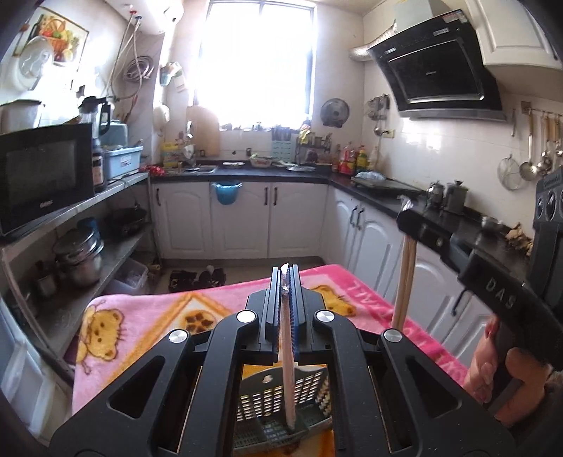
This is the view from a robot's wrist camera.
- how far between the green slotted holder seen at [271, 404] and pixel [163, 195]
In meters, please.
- About 1.43 meters
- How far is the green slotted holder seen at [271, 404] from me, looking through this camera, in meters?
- About 0.23 meters
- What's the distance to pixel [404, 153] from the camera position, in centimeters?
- About 143 centimeters
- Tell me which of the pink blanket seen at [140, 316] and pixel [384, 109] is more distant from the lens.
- Pixel [384, 109]
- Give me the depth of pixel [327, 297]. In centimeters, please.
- About 57 centimeters
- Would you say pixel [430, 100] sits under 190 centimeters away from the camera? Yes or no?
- Yes
